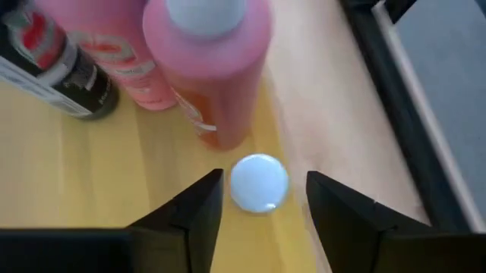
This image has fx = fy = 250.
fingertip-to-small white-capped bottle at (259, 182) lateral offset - 0.3 cm to the left.
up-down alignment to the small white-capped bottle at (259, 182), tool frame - 0.4 cm down.
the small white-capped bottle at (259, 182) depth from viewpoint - 11.4 cm.
